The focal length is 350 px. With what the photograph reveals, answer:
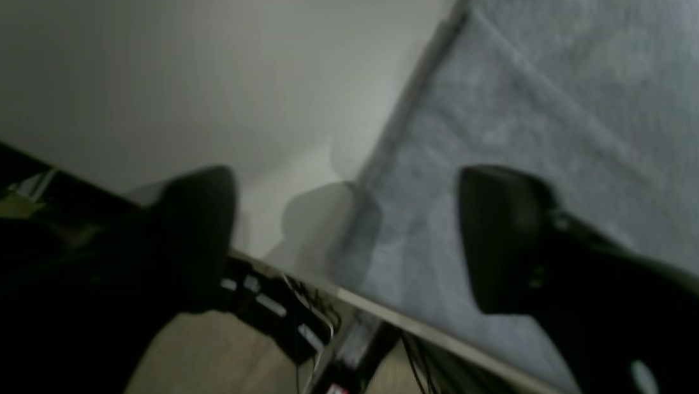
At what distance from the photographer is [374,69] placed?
6.31 inches

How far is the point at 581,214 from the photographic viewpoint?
0.187 metres

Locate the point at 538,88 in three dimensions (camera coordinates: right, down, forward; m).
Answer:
(0.097, -0.055, 0.175)

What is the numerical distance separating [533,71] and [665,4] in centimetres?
9.2

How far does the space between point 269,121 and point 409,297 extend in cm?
10.8

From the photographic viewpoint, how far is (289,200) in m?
0.160

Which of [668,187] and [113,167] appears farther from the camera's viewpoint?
[668,187]

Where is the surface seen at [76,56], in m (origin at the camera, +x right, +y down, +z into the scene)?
(-0.112, -0.058, 0.141)

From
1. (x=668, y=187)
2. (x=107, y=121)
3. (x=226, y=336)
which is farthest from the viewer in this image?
(x=226, y=336)

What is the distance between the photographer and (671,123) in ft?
0.631

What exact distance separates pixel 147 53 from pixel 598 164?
0.748ft

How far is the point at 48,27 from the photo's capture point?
0.139 meters

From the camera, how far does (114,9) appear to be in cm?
14.2

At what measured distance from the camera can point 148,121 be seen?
0.148 meters

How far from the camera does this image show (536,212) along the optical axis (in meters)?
0.072

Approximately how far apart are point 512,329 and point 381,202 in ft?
0.328

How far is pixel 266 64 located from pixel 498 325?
174mm

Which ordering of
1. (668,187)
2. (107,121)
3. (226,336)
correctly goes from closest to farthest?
(107,121)
(668,187)
(226,336)

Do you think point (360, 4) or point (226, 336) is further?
point (226, 336)

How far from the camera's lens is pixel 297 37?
0.504 feet

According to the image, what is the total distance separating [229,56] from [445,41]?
100 millimetres

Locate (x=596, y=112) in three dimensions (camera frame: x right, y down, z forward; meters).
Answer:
(0.132, -0.045, 0.182)
